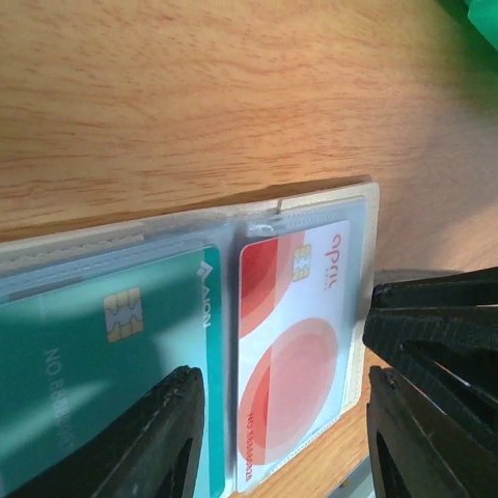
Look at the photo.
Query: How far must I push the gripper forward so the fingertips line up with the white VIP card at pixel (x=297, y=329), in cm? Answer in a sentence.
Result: Along the gripper's pointing direction, the white VIP card at pixel (x=297, y=329) lies ahead of the fingertips by 4.1 centimeters.
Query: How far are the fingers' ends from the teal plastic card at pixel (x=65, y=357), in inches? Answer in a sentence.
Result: The gap from the gripper tips to the teal plastic card at pixel (x=65, y=357) is around 1.9 inches.
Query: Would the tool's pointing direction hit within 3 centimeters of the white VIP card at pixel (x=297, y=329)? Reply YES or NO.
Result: YES
